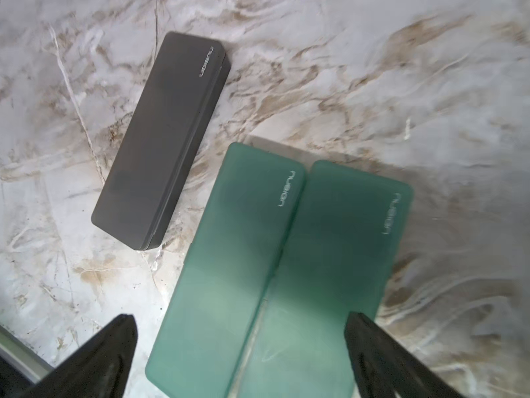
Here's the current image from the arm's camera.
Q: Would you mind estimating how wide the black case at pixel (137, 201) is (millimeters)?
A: About 74 mm
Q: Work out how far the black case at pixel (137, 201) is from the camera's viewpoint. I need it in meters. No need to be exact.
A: About 0.21 m
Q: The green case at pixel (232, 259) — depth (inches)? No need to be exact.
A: About 7 in
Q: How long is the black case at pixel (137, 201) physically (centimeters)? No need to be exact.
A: About 20 cm
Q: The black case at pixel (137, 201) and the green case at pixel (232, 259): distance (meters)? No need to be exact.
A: About 0.11 m
